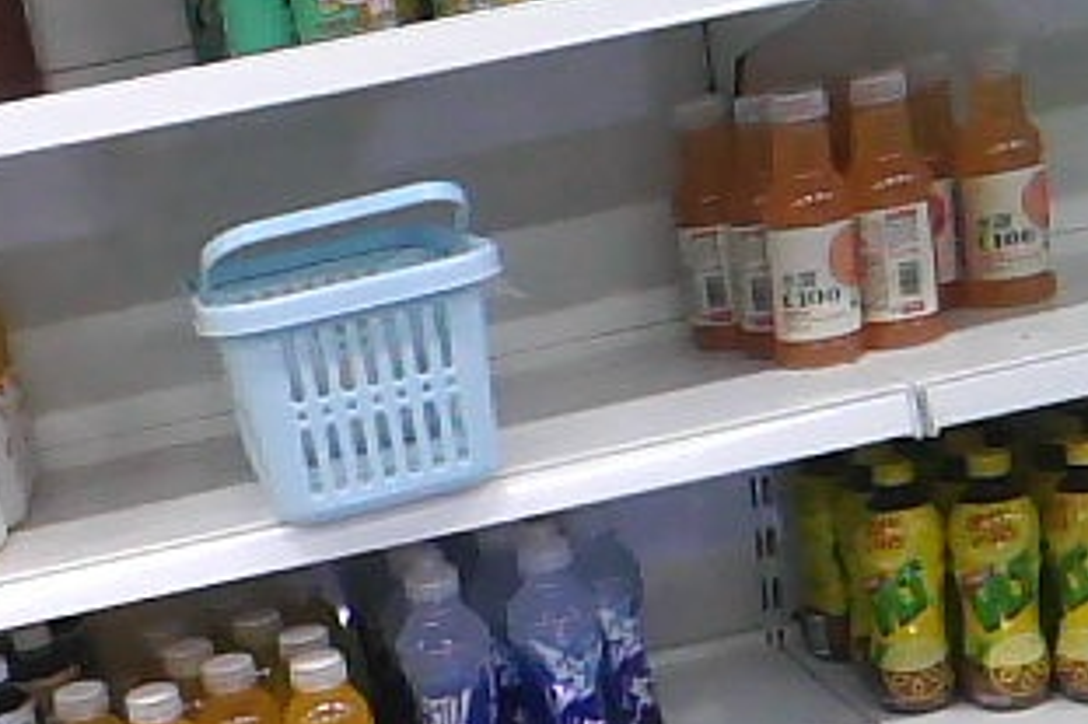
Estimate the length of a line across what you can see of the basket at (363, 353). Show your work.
Physical size ≈ 16.9 cm
Edges: (231, 384), (487, 325)
Size in the image = √((487 − 231)² + (384 − 325)²) = 263 px
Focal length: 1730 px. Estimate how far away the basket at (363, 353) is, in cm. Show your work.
Distance = focal length × physical size ÷ size in the image = 1730 × 16.9 ÷ 263 = 111.2 cm
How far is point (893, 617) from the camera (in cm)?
131.0
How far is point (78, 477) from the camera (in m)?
1.44
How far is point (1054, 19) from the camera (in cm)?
148.2
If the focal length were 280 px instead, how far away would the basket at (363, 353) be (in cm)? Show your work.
Distance = focal length × physical size ÷ size in the image = 280 × 16.9 ÷ 263 = 18.0 cm
